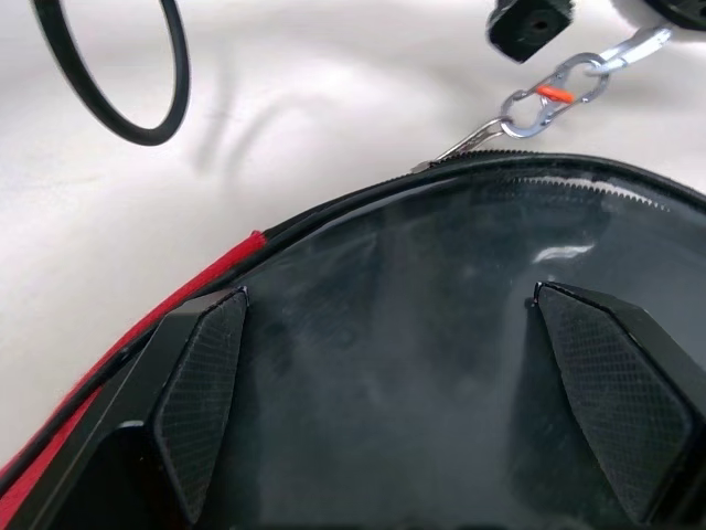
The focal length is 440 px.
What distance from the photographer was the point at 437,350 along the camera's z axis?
9.6cm

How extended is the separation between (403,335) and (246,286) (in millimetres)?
38

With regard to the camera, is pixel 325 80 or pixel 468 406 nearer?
pixel 468 406

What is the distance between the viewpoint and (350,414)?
0.09m

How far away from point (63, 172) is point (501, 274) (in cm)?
12.9

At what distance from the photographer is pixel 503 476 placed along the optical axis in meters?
0.09

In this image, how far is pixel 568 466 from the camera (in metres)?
0.09

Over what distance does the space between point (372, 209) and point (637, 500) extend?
0.08 m

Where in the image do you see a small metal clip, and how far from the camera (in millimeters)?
[546, 103], 134 millimeters

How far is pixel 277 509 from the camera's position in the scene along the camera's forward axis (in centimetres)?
8.0

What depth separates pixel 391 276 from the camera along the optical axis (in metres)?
0.10

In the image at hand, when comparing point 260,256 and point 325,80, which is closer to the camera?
point 260,256

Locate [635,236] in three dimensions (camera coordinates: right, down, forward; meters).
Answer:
(0.077, -0.008, 0.114)

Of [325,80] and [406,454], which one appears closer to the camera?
[406,454]

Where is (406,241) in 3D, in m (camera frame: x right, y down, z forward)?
(0.015, -0.006, 0.110)

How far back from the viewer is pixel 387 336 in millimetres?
97

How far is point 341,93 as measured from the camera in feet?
0.51

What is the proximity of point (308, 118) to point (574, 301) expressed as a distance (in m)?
0.10
